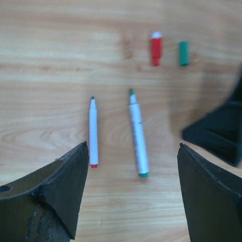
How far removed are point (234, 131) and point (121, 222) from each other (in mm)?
177

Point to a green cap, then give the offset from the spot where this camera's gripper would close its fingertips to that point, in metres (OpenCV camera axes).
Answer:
[183, 53], offset (0.073, -0.107, 0.129)

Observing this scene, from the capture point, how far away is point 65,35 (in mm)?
271

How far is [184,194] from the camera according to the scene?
4.94 inches

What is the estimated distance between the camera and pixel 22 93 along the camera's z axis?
0.265 m

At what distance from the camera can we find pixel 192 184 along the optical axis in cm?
10.9

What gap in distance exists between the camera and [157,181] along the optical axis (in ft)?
0.924

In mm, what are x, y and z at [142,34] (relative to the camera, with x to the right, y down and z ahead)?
(27, -112, 281)

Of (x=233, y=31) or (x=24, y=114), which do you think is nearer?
(x=24, y=114)

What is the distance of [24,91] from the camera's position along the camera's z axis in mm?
265

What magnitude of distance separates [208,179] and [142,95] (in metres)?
0.202

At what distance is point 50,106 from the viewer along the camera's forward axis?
0.881ft

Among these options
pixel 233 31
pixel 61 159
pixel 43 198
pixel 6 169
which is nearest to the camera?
pixel 43 198

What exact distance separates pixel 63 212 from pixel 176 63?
9.53 inches

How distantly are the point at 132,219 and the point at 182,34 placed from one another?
0.252 metres

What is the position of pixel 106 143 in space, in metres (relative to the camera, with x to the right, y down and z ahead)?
(-0.017, 0.028, 0.275)

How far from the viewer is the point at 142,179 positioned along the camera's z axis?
0.280 metres

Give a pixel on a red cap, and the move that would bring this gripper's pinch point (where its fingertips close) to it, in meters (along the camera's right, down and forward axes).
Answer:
(155, 48), offset (0.035, -0.109, 0.121)

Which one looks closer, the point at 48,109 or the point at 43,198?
the point at 43,198
